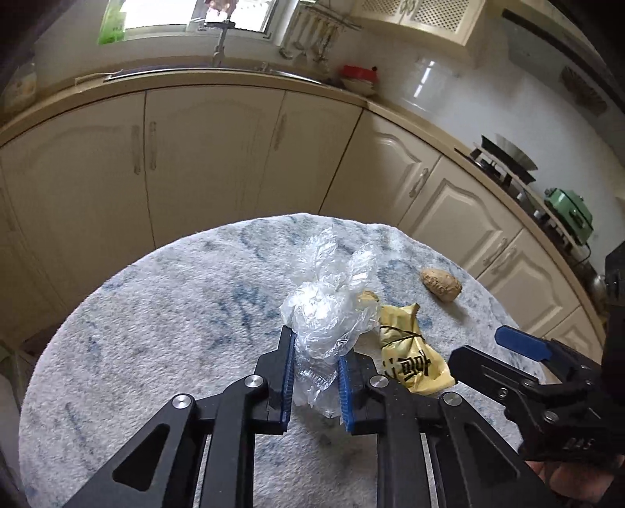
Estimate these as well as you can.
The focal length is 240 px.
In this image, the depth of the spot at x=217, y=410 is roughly 63mm.
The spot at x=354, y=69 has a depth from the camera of 1076mm.
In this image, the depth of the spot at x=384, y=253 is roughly 258mm.
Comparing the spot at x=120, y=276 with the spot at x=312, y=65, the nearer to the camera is the spot at x=120, y=276.
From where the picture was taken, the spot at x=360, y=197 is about 1066mm away.
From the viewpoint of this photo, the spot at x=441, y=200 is 806mm away.
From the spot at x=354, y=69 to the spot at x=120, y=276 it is 1569mm.
